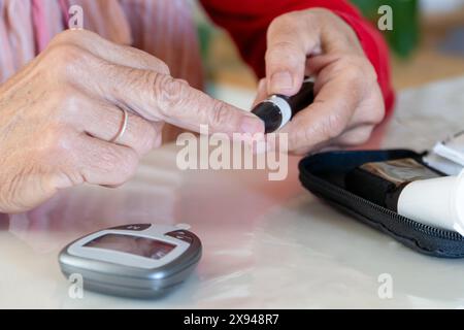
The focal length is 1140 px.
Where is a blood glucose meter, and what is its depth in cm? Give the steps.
Pixel: (133, 259)
Endpoints: (60, 264), (200, 255)
Size in pixels = √((200 − 60)² + (264 − 255)²) = 140 px
Actual size ≈ 6.8 cm
Depth = focal length × actual size ÷ size in pixels = 1140 × 6.8 ÷ 140 = 55.4 cm
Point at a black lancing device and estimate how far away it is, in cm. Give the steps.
Pixel: (285, 106)
Endpoints: (262, 120), (313, 88)
Size in pixels = √((313 − 262)² + (120 − 88)²) = 60 px
Actual size ≈ 3.6 cm
Depth = focal length × actual size ÷ size in pixels = 1140 × 3.6 ÷ 60 = 68.4 cm
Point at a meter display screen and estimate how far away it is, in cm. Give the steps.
Pixel: (132, 245)
Endpoints: (84, 245), (173, 249)
Size in pixels = √((173 − 84)² + (249 − 245)²) = 89 px
Actual size ≈ 4.4 cm
Depth = focal length × actual size ÷ size in pixels = 1140 × 4.4 ÷ 89 = 56.4 cm
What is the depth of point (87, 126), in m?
0.613
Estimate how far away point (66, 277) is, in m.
0.568
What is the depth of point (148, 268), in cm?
54.4
